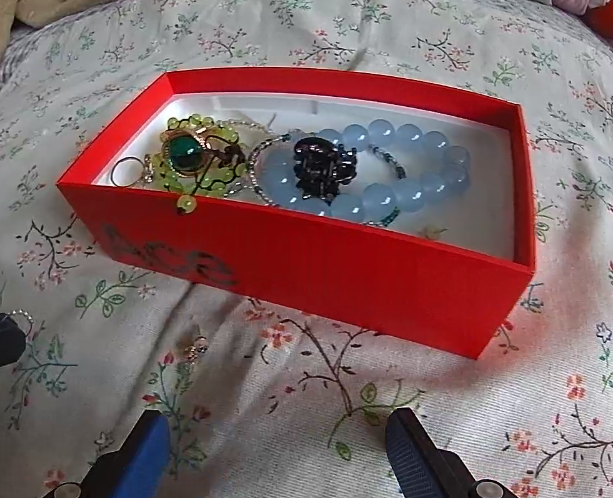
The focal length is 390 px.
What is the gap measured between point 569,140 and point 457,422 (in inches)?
8.61

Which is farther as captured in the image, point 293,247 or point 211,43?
point 211,43

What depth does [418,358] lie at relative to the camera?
5.23 inches

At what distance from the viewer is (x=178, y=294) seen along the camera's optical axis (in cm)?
16.3

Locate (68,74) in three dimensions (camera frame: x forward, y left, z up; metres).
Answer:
(0.400, 0.301, 0.247)

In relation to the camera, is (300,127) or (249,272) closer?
(249,272)

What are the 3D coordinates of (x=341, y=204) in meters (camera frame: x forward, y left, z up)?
(0.127, -0.012, 0.015)

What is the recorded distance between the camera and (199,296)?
0.16m

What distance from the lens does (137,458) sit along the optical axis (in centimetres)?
7.9

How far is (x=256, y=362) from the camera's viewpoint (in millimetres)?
135

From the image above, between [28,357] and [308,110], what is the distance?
0.18 m

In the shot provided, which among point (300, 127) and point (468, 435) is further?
point (300, 127)

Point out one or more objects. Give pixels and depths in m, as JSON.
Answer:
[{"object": "floral sheet", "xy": [339, 408], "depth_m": 0.120}, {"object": "small gold earring", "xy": [194, 347], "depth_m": 0.145}]

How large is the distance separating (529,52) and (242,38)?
0.932 ft

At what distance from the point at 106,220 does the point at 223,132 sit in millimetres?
64

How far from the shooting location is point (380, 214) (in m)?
0.12

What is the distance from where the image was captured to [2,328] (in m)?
0.12

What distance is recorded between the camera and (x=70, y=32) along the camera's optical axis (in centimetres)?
43.5
